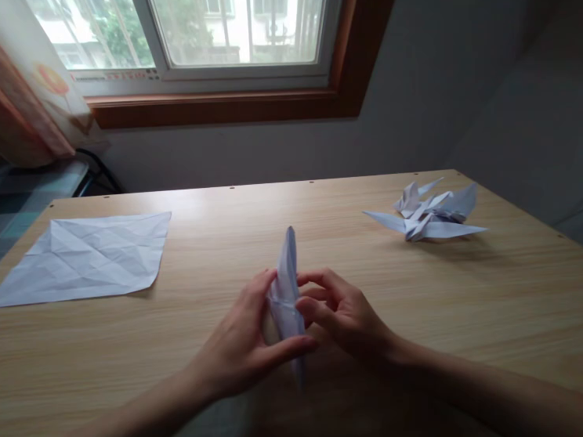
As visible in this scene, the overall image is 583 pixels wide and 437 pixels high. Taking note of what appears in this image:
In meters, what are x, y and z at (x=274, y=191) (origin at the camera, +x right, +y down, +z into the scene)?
(-0.037, -0.075, 0.538)

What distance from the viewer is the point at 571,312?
0.33 metres

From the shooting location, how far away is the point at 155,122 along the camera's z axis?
2.815ft

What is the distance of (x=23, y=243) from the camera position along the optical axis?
14.20 inches

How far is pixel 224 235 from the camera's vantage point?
1.385 ft

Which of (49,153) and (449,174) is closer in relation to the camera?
(449,174)

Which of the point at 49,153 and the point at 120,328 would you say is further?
the point at 49,153

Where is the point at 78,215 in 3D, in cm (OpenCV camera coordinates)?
(-39.1, -0.7, 43.0)

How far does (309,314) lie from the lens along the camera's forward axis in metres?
0.22

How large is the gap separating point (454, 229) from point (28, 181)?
1060 millimetres

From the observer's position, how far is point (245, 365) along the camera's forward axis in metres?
0.20

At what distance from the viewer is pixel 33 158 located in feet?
2.22

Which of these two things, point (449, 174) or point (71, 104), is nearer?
point (449, 174)

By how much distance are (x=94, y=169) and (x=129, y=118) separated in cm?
26.7

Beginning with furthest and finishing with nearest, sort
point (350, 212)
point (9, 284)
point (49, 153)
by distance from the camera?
1. point (49, 153)
2. point (350, 212)
3. point (9, 284)

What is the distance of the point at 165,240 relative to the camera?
1.311 feet

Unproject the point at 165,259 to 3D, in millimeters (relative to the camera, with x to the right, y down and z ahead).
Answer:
(-195, 84, 367)

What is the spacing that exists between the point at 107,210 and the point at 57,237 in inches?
3.92

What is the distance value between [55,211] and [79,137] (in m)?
0.56

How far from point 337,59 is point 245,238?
0.90 metres

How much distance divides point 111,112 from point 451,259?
1048mm

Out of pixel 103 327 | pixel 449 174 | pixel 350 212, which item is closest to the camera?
pixel 103 327

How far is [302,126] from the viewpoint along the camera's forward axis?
102.1cm
